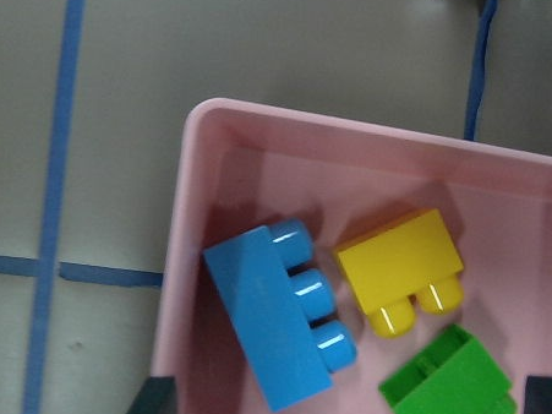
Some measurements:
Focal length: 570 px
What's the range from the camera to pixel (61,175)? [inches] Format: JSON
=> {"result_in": 13.3}
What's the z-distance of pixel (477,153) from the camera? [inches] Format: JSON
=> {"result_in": 9.8}
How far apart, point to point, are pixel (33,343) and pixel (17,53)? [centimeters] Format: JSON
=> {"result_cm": 16.8}
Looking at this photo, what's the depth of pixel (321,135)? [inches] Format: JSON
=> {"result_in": 10.4}
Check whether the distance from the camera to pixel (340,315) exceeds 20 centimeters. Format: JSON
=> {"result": true}
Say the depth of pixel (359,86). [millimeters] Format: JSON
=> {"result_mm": 344}
